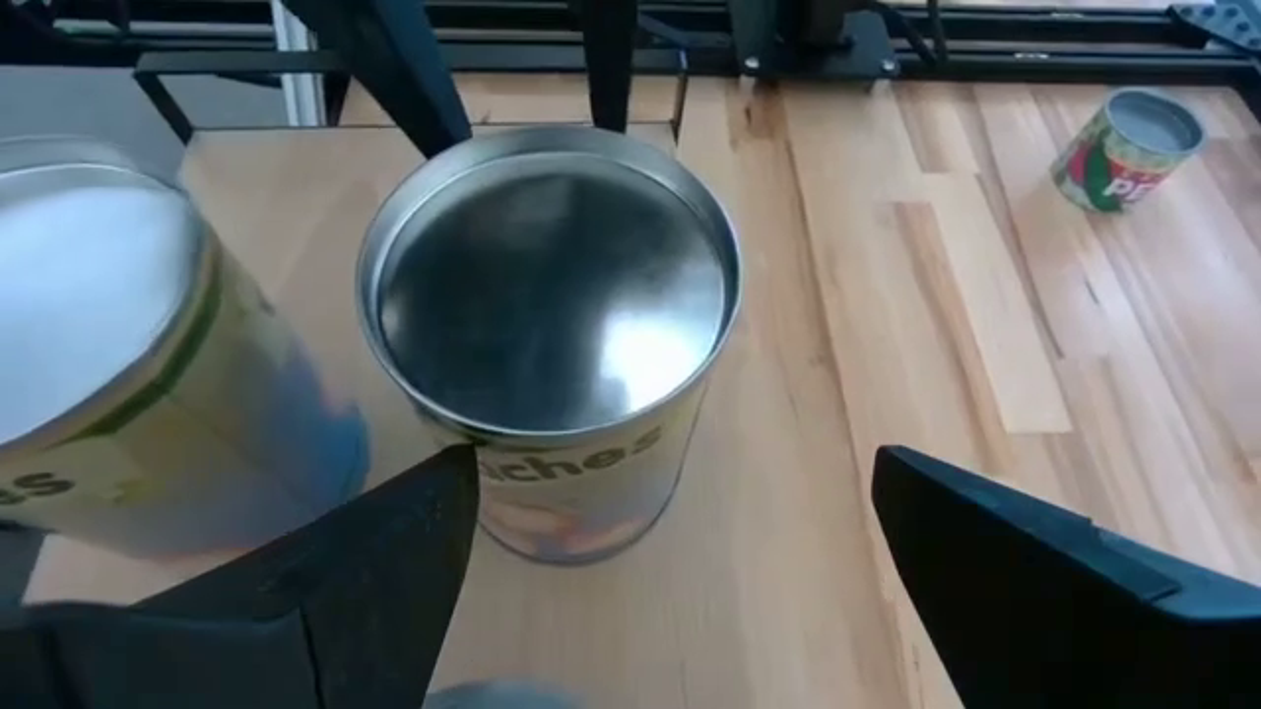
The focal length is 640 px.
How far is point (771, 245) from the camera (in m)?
0.427
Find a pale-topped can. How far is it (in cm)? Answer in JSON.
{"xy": [119, 355], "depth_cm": 10.1}
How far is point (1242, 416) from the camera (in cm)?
38.2
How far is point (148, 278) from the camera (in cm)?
10.9
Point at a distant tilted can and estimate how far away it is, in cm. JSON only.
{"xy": [1124, 146], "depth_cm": 41.7}
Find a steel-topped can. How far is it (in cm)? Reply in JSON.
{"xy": [552, 337], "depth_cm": 10.3}
